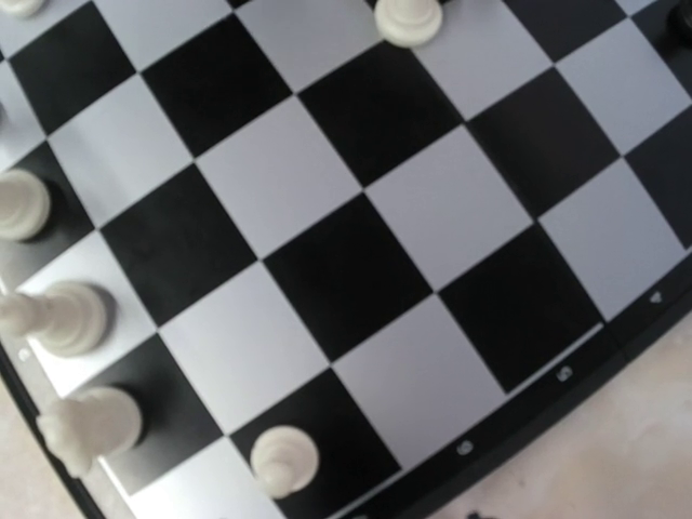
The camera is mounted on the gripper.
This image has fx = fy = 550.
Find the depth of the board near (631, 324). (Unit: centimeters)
The depth is 13.5 centimetres.
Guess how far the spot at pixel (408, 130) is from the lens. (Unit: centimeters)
Roughly 14.1 centimetres from the viewpoint.
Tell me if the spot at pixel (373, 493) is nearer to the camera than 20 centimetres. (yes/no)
yes
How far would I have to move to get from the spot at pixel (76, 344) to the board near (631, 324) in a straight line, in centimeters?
They're about 14.2 centimetres apart.
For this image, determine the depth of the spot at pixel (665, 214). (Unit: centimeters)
Roughly 13.8 centimetres from the viewpoint.
